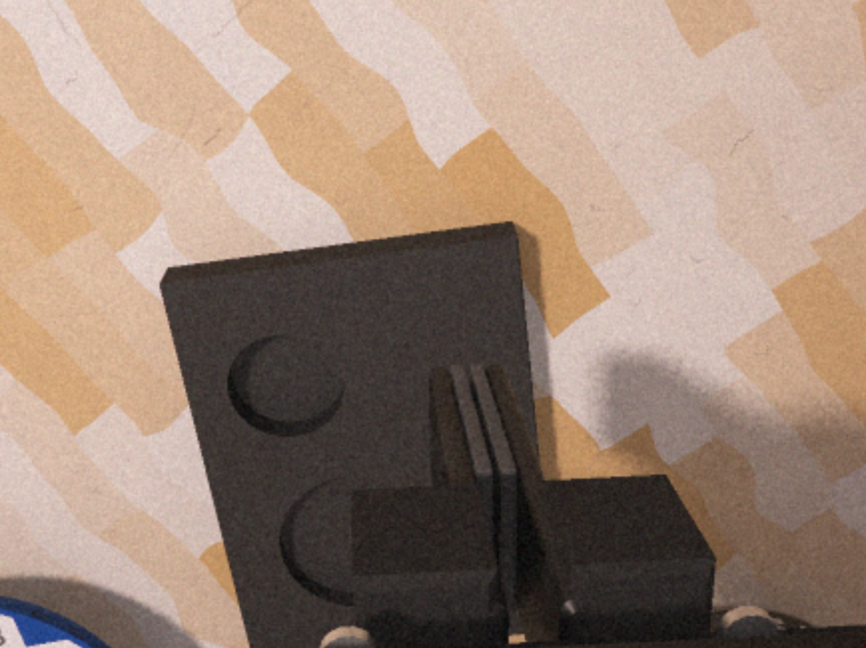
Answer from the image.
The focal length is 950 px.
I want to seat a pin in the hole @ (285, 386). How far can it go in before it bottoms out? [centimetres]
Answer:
0.6 cm
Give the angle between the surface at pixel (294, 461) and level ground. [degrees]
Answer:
0 degrees
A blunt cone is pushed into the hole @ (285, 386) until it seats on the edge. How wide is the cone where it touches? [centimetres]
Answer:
2.4 cm
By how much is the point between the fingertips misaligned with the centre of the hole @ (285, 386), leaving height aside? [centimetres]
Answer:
3.8 cm
